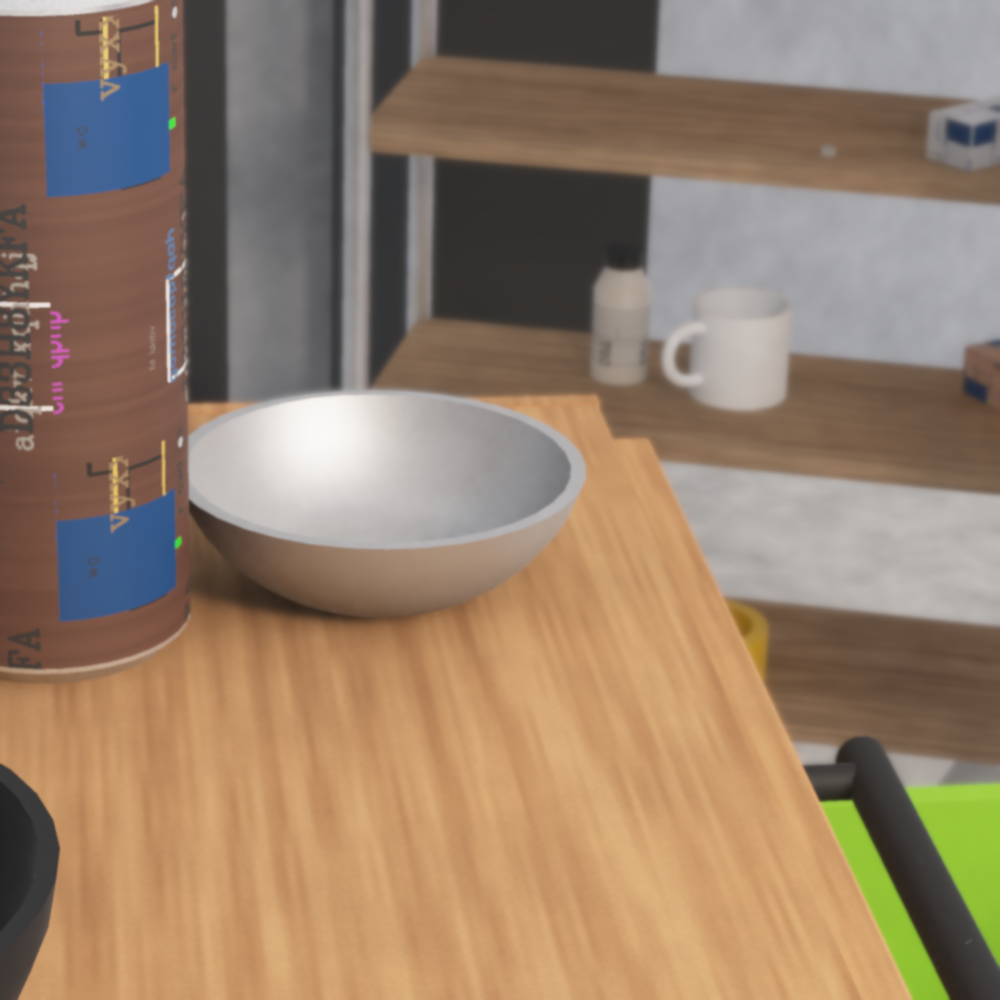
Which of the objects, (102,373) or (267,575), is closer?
(102,373)

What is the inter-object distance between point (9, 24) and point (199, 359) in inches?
37.78

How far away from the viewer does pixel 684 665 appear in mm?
603

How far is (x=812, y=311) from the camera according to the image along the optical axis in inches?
146.56

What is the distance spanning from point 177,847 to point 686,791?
0.091 meters

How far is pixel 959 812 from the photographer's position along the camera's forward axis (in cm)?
77.0

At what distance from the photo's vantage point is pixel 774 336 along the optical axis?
2.466m

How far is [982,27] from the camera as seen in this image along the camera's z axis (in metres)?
3.717

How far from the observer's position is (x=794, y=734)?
8.160ft

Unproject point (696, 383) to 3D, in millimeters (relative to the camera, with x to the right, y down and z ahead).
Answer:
(156, -92, 2485)

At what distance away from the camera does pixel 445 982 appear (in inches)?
19.53

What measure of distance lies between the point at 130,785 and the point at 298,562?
2.46 inches

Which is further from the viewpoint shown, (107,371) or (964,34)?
(964,34)

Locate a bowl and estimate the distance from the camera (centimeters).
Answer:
[380,496], 65.7 centimeters

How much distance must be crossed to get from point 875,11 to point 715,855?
3.167m

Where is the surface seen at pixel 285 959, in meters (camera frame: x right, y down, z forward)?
(-0.034, 0.073, 0.501)

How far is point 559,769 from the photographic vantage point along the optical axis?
0.563m

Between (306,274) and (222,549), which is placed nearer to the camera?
(222,549)
